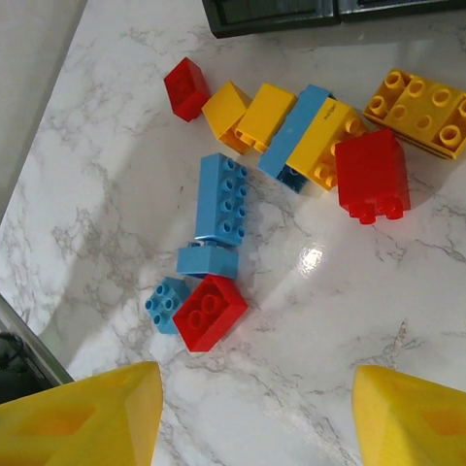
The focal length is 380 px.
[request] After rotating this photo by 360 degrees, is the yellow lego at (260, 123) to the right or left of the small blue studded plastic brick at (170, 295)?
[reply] right
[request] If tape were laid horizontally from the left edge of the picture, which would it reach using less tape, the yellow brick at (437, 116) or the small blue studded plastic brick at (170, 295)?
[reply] the small blue studded plastic brick
